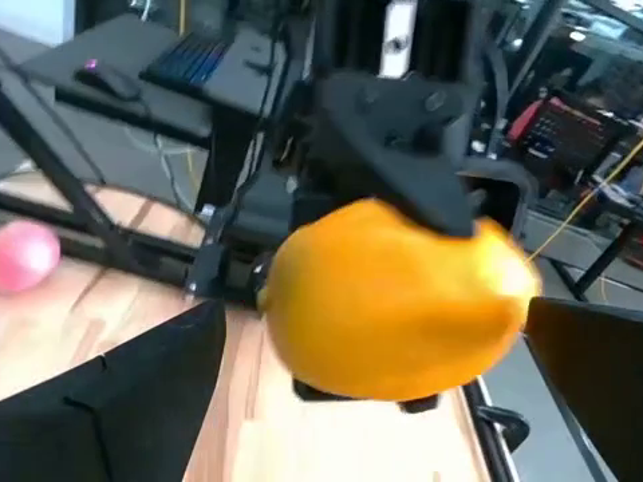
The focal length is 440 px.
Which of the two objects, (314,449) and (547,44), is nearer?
(314,449)

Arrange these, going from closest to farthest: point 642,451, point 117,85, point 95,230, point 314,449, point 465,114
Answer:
point 642,451 < point 465,114 < point 314,449 < point 95,230 < point 117,85

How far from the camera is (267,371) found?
532 millimetres

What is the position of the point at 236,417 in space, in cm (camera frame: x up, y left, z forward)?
(-19.0, 9.1, 47.1)

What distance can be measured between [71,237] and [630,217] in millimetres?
2659

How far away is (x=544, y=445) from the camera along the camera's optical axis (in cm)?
178.6

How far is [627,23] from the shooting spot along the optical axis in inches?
118.28

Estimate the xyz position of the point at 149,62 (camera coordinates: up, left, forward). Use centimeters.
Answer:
(39.9, 38.2, 97.8)

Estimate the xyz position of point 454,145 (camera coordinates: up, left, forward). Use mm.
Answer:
(36, -50, 162)

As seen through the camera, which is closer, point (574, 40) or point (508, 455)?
point (508, 455)

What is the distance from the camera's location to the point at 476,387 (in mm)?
622

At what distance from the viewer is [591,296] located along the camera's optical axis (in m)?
3.039

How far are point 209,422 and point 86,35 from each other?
0.919 metres

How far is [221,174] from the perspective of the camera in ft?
2.885

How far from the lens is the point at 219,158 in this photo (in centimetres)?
87.8

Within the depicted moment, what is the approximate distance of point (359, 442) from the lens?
499 mm

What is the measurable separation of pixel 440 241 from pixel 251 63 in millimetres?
988

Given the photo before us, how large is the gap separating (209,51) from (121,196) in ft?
2.033

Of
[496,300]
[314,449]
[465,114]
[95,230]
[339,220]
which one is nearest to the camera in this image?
[496,300]

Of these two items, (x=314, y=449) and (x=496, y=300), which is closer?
(x=496, y=300)

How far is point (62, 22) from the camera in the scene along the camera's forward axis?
107.82 inches

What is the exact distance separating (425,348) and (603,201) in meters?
2.614

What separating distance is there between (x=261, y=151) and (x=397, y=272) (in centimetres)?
44.0
